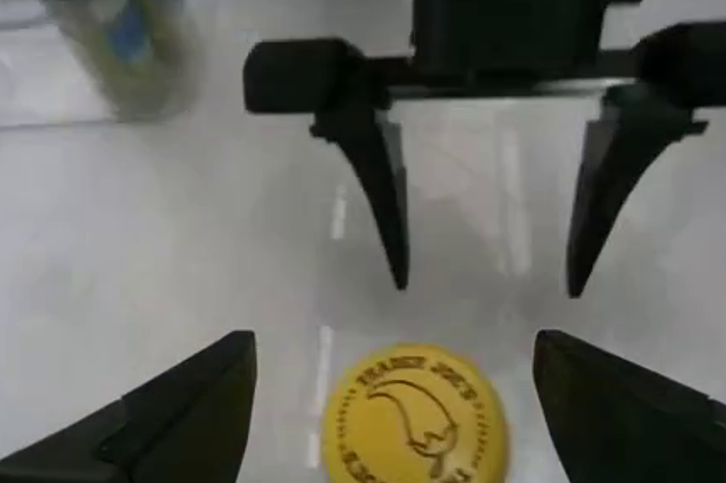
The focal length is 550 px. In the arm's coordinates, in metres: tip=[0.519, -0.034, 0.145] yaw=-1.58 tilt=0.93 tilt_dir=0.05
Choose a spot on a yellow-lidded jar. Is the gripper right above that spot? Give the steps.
Yellow-lidded jar: pixel (419, 429)
Where the gripper would land: (400, 402)
Gap right in the picture: about 0.004 m
Gap up in the picture: about -0.007 m
Picture right, in the arm's axes = (cos(yaw), sin(yaw)) = (cos(-1.58), sin(-1.58)) = (-0.009, -1.000)
Picture up, in the arm's axes = (-sin(yaw), cos(yaw)) = (1.000, -0.009)
Move = gap right * picture right + gap up * picture up = 0.004 * (-0.009, -1.000) + (-0.007) * (1.000, -0.009) = (-0.007, -0.004) m
New position = tip + move = (0.519, -0.034) + (-0.007, -0.004) = (0.512, -0.038) m
Length of the move = sqrt((-0.007)^2 + (-0.004)^2) = 0.008 m
Lined up (within 0.02 m)? 0.008 < 0.02, so yes
